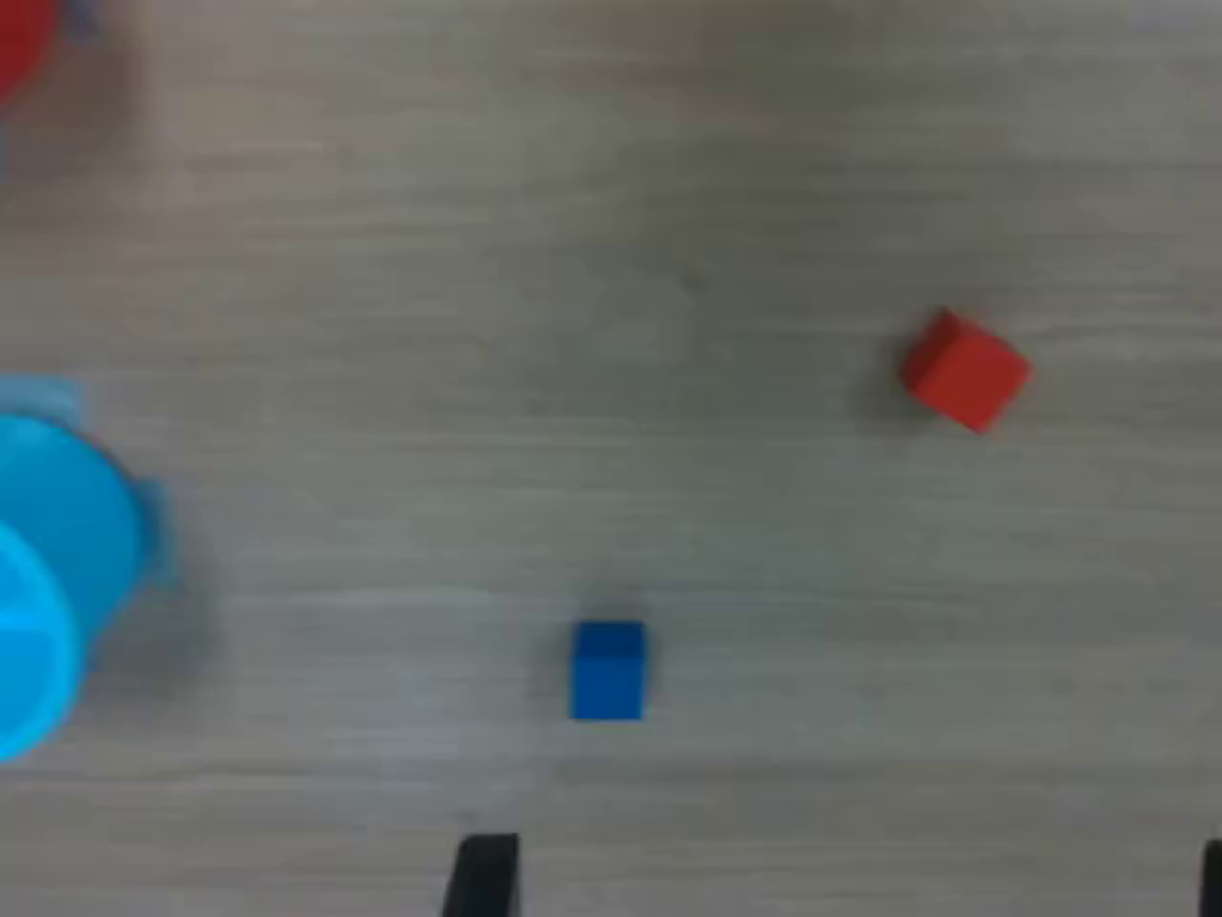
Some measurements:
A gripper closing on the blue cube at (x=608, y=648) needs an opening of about 2.5 cm.
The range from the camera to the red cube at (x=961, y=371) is 35.3 cm.
